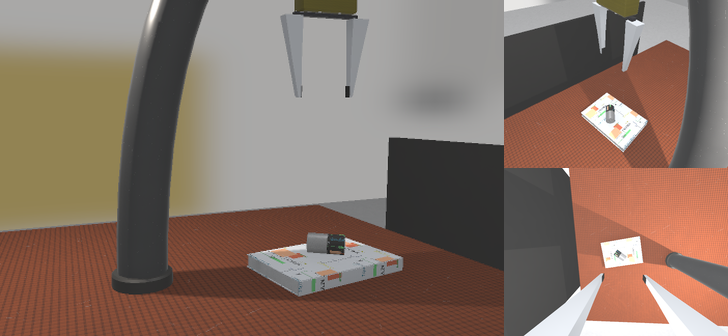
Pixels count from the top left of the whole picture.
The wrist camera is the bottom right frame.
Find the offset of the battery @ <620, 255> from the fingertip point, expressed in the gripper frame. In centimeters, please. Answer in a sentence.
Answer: Travel 0.4 centimetres left, 0.9 centimetres up and 22.5 centimetres forward.
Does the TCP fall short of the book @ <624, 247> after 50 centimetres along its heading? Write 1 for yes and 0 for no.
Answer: 0
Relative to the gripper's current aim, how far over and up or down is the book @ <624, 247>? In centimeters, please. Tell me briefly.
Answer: Approximately 2.0 centimetres right and 4.4 centimetres up.
